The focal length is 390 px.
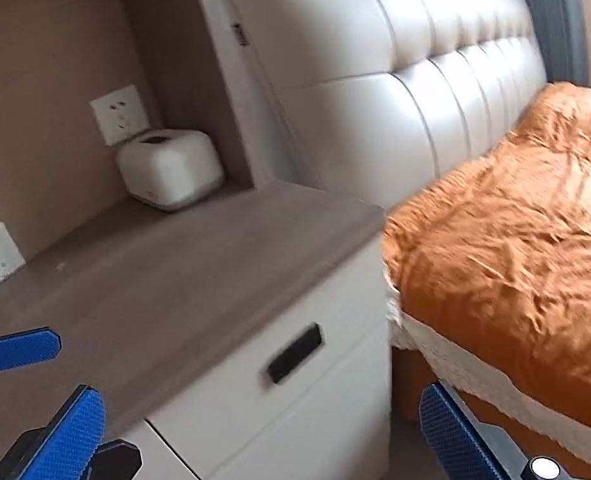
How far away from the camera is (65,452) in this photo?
7.4 centimetres

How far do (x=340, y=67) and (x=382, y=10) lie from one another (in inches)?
7.93

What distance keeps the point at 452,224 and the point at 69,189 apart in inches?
30.34

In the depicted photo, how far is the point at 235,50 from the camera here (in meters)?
0.46

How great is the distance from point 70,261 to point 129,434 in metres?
0.32

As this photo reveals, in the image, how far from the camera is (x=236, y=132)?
0.51 meters

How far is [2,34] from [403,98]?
29.93 inches

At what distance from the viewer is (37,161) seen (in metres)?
0.51

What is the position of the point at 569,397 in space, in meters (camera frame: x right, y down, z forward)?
(0.468, 0.244, 0.498)

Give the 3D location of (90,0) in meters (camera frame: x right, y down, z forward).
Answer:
(-0.319, -0.406, 0.488)

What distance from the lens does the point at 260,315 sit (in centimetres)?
32.5

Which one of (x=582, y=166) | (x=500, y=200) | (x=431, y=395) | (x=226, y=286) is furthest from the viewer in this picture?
(x=582, y=166)

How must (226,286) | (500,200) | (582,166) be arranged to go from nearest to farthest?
(226,286) < (500,200) < (582,166)

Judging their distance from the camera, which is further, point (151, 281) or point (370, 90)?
point (370, 90)

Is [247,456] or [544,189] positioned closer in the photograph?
[247,456]

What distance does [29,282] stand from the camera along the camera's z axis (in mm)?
467

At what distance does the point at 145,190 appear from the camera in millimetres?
552

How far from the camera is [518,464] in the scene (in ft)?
0.22

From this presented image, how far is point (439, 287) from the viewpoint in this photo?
69.8 cm

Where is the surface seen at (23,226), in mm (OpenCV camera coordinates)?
(-432, -33, 518)

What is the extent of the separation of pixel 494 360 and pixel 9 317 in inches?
29.77

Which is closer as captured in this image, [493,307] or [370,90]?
[493,307]

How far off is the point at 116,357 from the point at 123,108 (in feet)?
1.48
